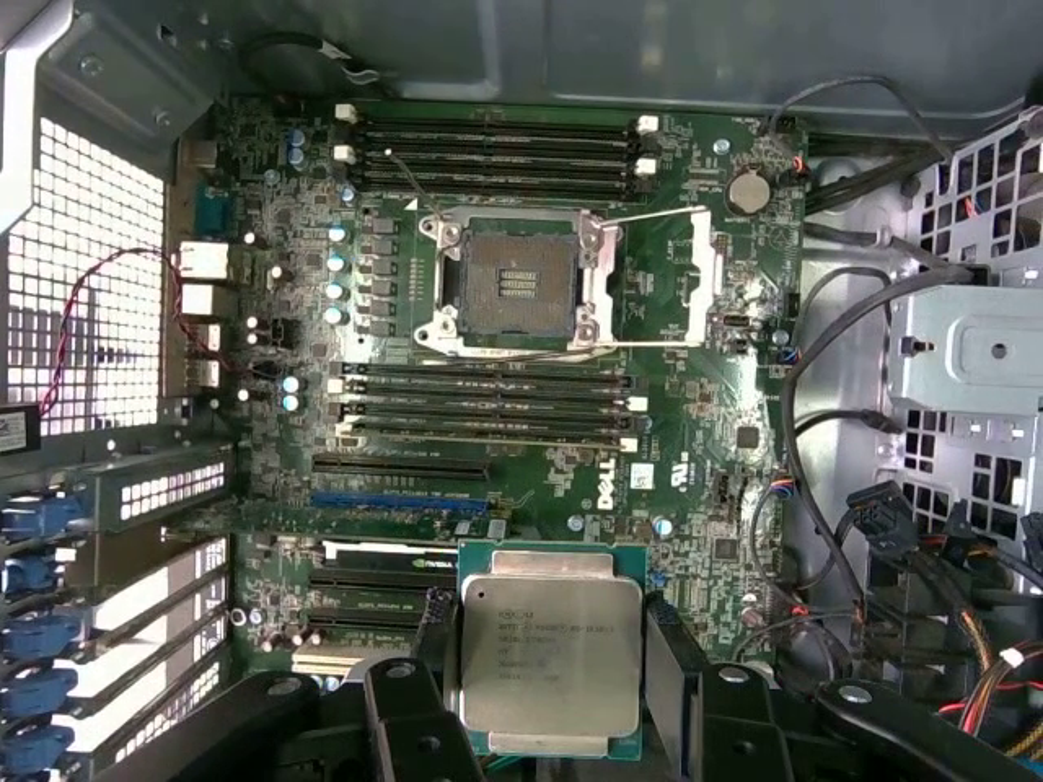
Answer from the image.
- To bring the motherboard near (x=686, y=440) to the middle of the view, should the viewport pan right or left?
- right
- With y measured upward from the image's bottom edge, which of the cpu near (x=545, y=649) or the dark square socket near (x=514, y=281) comes first when sorting by y descending?
- the dark square socket
- Consider two claims. First: the cpu near (x=545, y=649) is farther from the lens than the dark square socket near (x=514, y=281). Second: the dark square socket near (x=514, y=281) is farther from the lens than the cpu near (x=545, y=649). Which one is correct, the second claim or the first claim?
- the second claim
- To move the motherboard near (x=686, y=440) to the centre of the picture, should it be slid right or left?
- left
